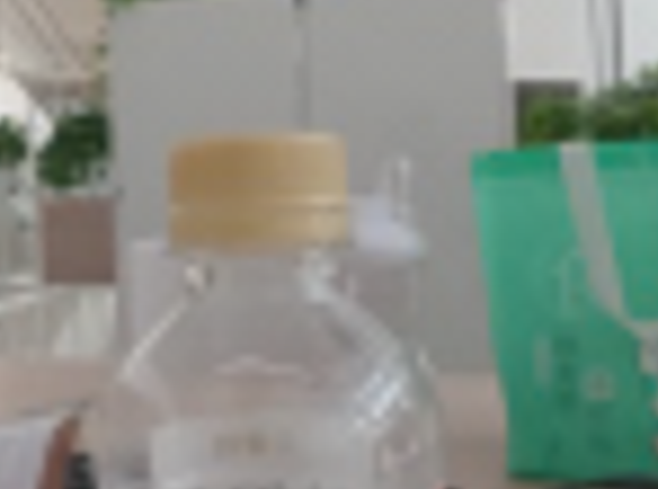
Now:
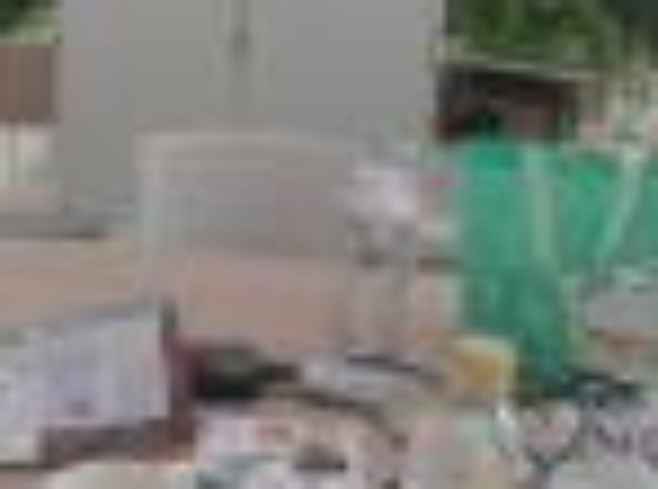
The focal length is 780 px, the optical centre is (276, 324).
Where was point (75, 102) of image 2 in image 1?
[134, 258]
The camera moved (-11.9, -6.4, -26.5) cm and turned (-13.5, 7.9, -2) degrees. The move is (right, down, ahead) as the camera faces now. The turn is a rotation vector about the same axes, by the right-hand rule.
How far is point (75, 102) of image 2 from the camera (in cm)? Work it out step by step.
Match in image 1: (134, 258)
Lens distortion: too large to triangulate
Depth ~ 310.3 cm
